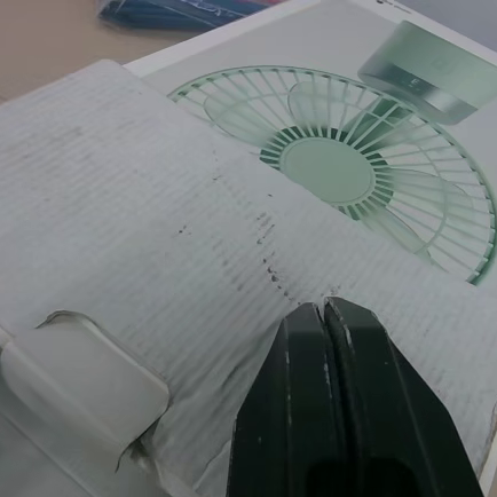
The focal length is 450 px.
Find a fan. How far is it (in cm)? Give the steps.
Location: (341, 136)
Opposite edges: (236, 69), (494, 236)
Span in the image = √((494 - 236)² + (236 - 69)²) = 307 px
True span ≈ 10.5 cm
Depth = focal length × true span / span in the image = 450 × 10.5 / 307 = 15.4 cm
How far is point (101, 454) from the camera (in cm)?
8.0
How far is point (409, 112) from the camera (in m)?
0.17
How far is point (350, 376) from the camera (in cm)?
7.0
